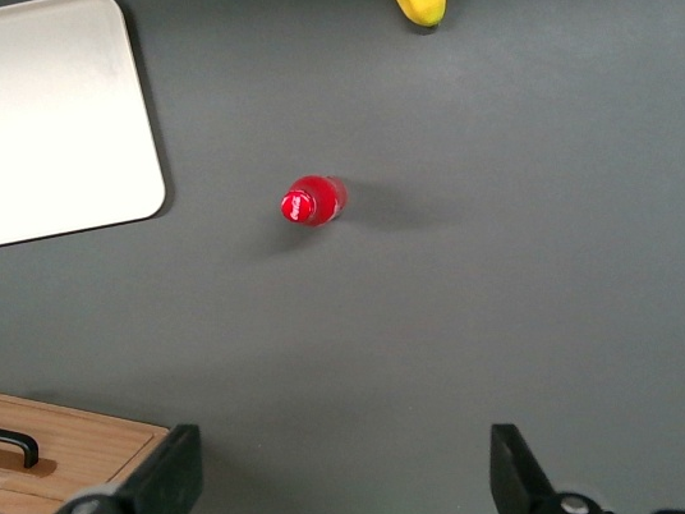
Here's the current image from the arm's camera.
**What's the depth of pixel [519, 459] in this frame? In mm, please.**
112mm

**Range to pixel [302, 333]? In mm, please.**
642mm

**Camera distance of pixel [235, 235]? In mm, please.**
629mm

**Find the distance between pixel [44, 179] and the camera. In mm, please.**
637mm

